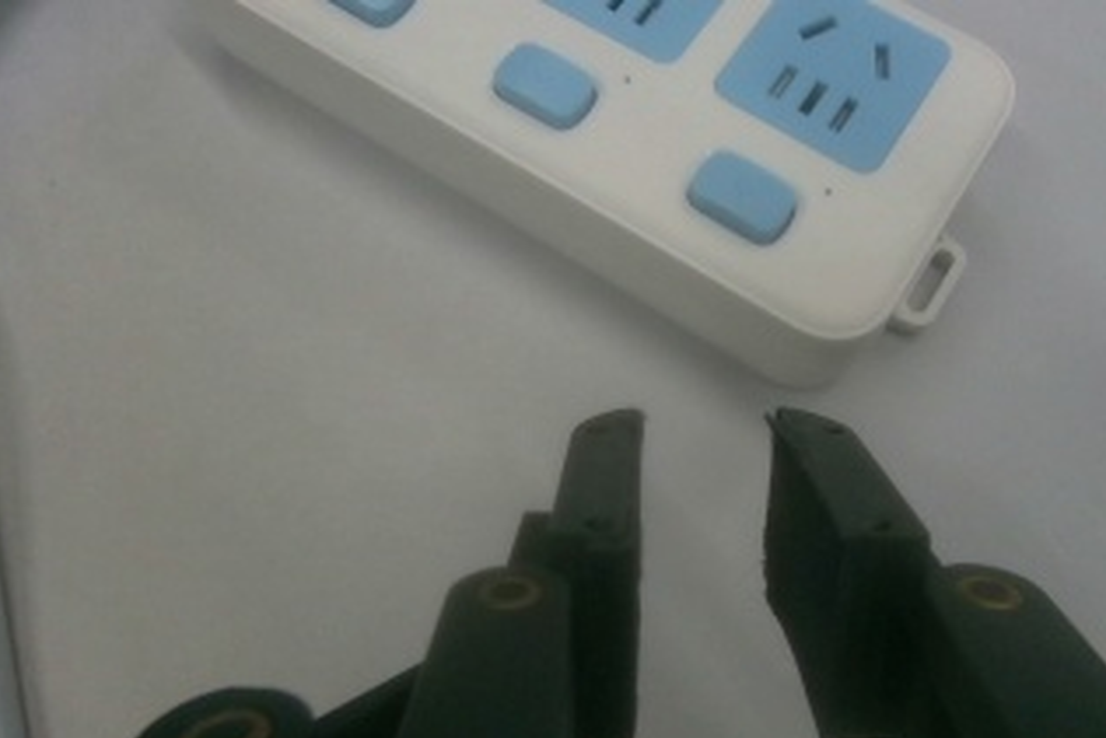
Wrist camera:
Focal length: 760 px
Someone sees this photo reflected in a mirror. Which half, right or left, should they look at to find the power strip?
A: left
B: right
A
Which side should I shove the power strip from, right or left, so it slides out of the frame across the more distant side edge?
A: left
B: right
B
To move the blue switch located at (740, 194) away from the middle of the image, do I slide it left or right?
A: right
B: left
A
